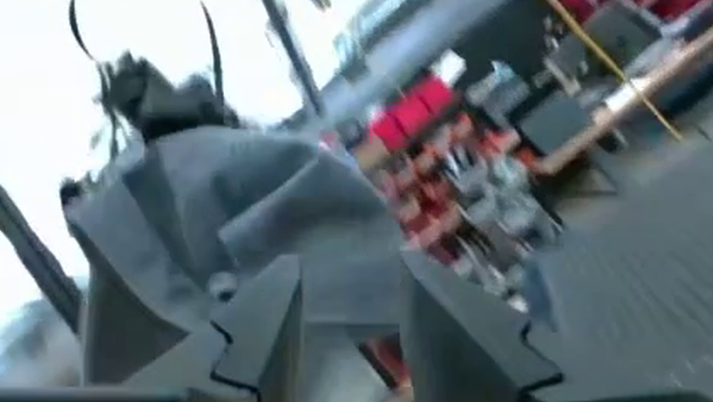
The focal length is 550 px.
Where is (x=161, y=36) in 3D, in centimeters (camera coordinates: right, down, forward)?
(-146.9, -123.9, 393.8)

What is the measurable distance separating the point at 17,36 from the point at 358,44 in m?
2.538

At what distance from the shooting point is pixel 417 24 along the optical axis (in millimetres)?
4546

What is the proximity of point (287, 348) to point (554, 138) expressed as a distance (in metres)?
3.122

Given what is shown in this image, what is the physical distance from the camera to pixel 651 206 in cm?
45.4

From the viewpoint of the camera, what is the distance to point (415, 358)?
0.096 m

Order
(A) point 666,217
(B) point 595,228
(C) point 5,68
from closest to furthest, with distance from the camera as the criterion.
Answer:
(A) point 666,217, (B) point 595,228, (C) point 5,68

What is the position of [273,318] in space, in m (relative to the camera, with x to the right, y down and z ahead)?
(-0.012, 0.016, 0.075)

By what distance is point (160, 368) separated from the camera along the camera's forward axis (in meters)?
0.061

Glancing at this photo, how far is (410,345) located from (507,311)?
0.075 feet

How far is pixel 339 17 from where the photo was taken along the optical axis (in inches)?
174.88

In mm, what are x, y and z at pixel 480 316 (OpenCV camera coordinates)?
(17, 16, 79)

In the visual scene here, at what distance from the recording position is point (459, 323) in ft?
0.253

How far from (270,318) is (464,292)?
0.031m

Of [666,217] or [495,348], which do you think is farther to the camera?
[666,217]

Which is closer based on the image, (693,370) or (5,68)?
(693,370)

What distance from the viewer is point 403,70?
14.793 feet

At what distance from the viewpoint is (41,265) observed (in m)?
0.753

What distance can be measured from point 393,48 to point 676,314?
4.414 meters

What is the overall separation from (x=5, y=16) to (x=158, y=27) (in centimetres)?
118.1

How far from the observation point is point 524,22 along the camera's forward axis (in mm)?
4484

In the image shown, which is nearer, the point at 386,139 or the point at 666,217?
the point at 666,217

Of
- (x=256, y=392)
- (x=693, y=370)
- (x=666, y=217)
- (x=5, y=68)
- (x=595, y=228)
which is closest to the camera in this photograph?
(x=256, y=392)
